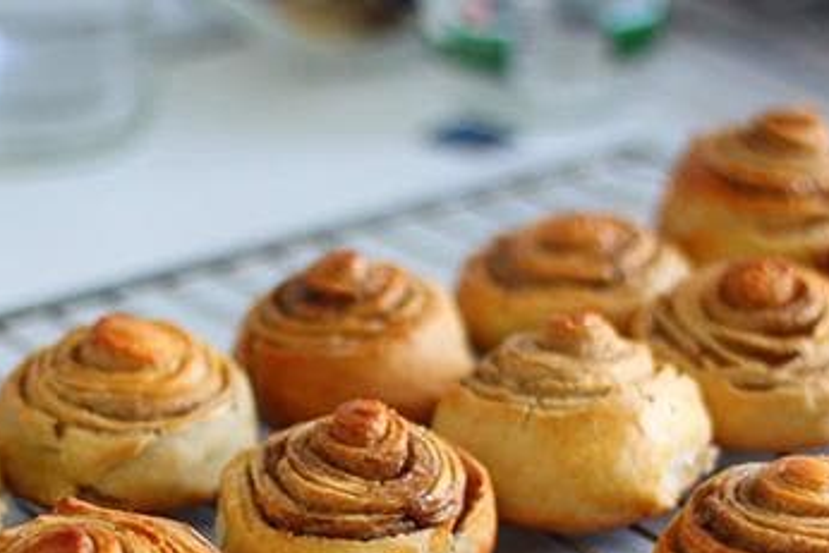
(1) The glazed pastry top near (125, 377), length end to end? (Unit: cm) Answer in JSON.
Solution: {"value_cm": 5.6}
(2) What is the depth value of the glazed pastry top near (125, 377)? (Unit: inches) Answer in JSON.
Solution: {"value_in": 36.8}
